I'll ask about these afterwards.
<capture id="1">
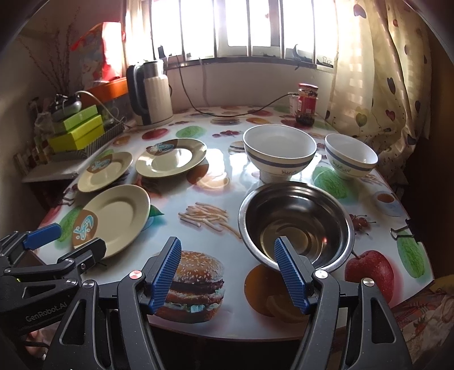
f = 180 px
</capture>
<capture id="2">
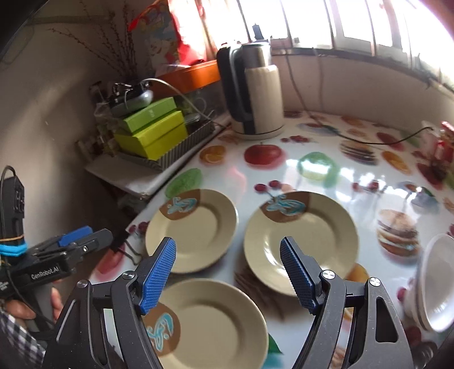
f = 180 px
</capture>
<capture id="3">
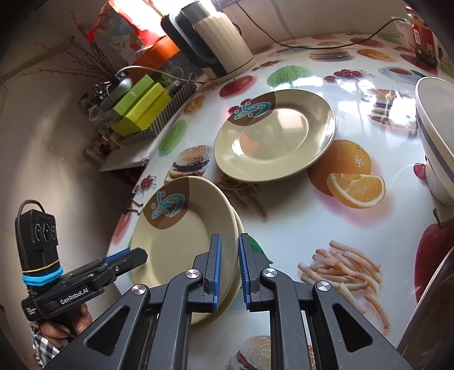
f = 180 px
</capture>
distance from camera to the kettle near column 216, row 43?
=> 292mm.
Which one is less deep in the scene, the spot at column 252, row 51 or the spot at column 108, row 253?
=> The spot at column 108, row 253.
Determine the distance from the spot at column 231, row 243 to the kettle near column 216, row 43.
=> 420mm.
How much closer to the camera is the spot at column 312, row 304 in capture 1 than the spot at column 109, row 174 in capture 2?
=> 461mm.
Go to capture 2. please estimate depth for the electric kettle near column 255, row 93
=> 334mm.
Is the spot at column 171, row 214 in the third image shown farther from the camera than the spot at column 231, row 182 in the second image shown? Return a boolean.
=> False
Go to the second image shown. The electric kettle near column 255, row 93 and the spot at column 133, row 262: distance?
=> 408mm.
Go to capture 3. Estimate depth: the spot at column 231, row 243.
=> 120mm.
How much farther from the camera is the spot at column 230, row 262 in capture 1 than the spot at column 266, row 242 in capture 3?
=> 37mm.
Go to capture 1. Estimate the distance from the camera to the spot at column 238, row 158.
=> 341mm.
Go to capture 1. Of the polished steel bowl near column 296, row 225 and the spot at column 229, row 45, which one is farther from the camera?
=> The spot at column 229, row 45.
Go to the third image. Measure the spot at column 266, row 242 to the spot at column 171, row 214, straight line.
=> 105mm.
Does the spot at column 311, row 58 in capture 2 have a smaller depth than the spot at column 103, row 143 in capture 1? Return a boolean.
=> True
